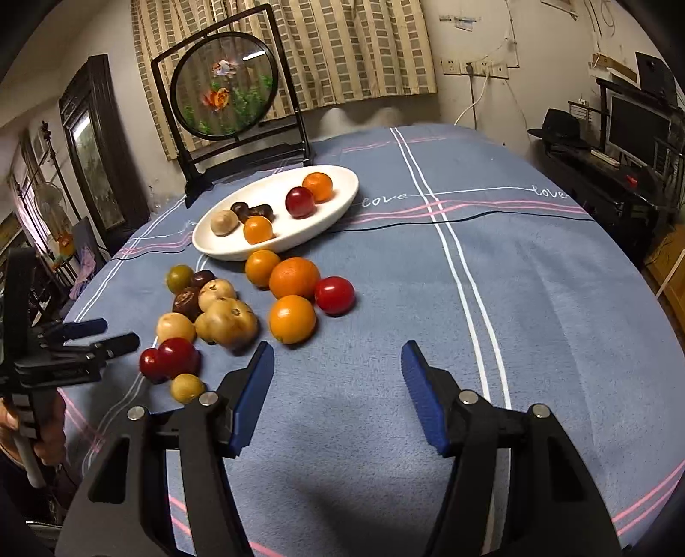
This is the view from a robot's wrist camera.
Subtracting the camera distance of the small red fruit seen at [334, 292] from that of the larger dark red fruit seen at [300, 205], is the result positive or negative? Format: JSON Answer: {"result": "positive"}
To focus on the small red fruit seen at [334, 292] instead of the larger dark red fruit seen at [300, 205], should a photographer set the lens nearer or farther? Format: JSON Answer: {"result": "nearer"}
